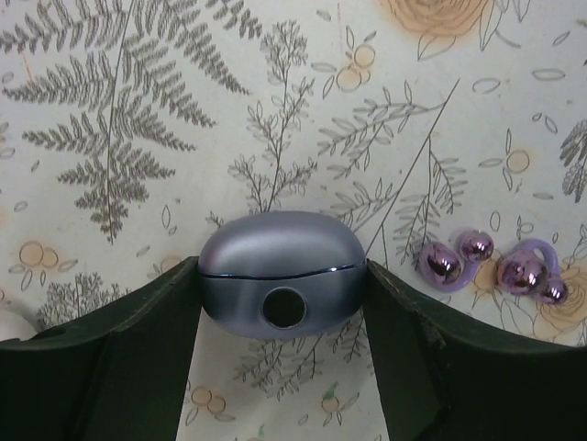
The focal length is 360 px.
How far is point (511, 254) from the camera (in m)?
0.147
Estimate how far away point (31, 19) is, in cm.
13.6
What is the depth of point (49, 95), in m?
0.140
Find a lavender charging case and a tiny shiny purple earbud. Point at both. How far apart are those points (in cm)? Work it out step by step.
Lavender charging case: pixel (284, 273), depth ≈ 12.2 cm
Tiny shiny purple earbud: pixel (441, 268), depth ≈ 13.7 cm
Gap in the image plane ≈ 6.0 cm
Depth gap = 13.7 - 12.2 = 1.5 cm
Total distance = √(gap in the image plane² + depth gap²) = √(6.0² + 1.5²) = 6.2 cm
